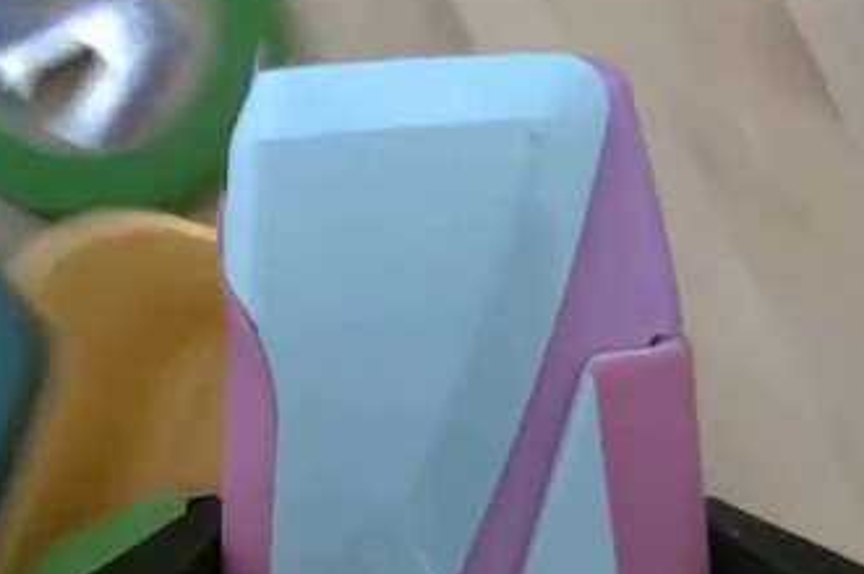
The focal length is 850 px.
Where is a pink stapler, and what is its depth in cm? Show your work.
Pixel: (468, 554)
Opposite edges: (228, 456), (698, 456)
Apparent size = 698 - 228 = 470 px
Actual size ~ 4.8 cm
Distance = focal length * actual size / apparent size = 850 * 4.8 / 470 = 8.7 cm
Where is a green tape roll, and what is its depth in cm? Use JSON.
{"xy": [155, 176], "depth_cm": 25.8}
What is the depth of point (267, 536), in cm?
8.5
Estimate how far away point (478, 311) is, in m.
0.081
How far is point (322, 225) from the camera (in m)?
0.081
